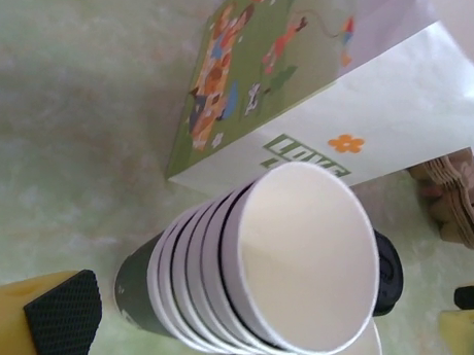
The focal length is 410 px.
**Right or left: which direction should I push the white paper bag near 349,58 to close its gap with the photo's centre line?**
left

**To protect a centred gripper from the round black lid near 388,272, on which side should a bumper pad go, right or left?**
right

